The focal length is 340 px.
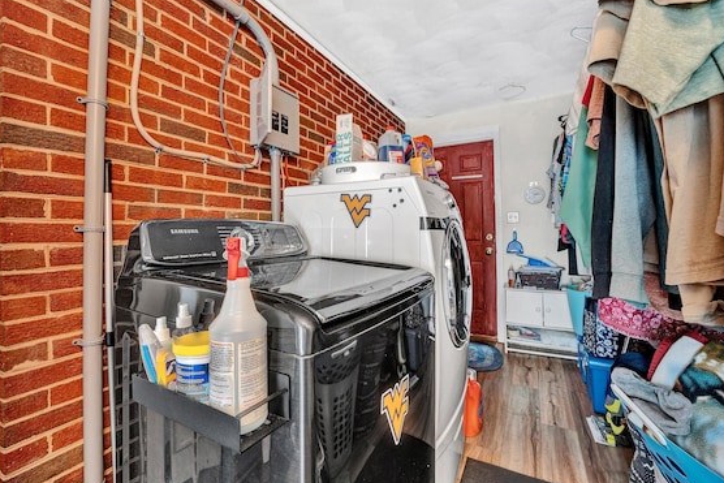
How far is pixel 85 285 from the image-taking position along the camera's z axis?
3.21 feet

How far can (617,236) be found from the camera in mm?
1022

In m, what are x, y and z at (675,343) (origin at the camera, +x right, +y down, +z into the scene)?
(1.23, 0.40, 1.40)

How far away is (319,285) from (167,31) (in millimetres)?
1249

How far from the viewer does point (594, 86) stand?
119 cm

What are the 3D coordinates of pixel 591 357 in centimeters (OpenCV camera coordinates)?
(151, 77, 231)

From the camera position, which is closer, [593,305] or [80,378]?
[80,378]

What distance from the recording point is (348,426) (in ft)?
2.42

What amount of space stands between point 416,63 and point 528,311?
7.93 feet

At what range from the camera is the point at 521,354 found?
11.3ft

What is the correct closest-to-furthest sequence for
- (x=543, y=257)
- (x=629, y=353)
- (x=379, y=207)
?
(x=379, y=207) < (x=629, y=353) < (x=543, y=257)

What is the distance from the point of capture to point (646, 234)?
1050mm

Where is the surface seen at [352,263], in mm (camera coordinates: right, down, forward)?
(-45, 91, 1361)

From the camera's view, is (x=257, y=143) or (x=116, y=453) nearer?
(x=116, y=453)

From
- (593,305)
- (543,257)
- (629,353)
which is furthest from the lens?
(543,257)

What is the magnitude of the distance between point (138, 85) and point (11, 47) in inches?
14.4

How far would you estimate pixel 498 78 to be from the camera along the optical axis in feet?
9.74

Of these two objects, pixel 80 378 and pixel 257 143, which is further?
pixel 257 143

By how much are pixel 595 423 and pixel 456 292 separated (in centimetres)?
141

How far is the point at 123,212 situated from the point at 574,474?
2.39m

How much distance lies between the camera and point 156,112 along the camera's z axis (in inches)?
49.7

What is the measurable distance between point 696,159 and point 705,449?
0.78 m

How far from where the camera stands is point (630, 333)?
174cm
